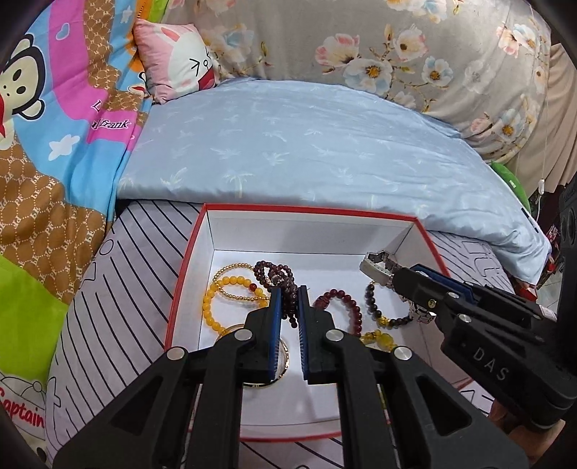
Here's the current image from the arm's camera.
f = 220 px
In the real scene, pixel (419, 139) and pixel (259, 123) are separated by 20.2 in, point to point.
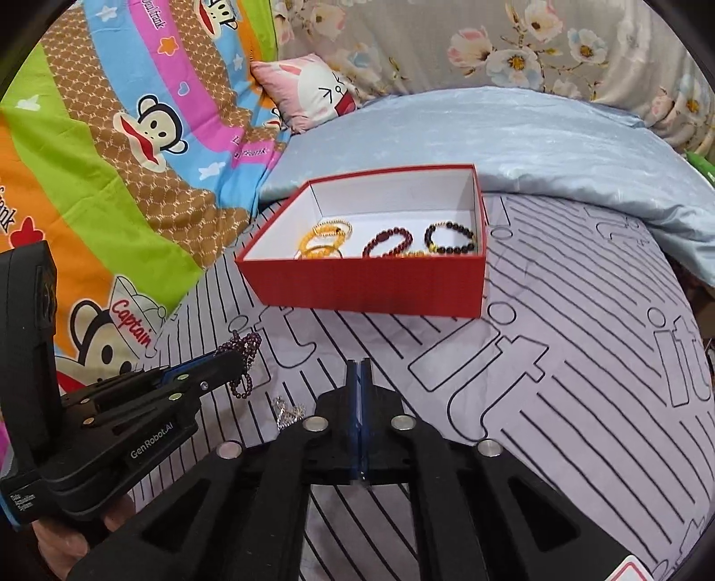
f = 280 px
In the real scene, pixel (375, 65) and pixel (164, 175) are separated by 36.0 in, point to point.
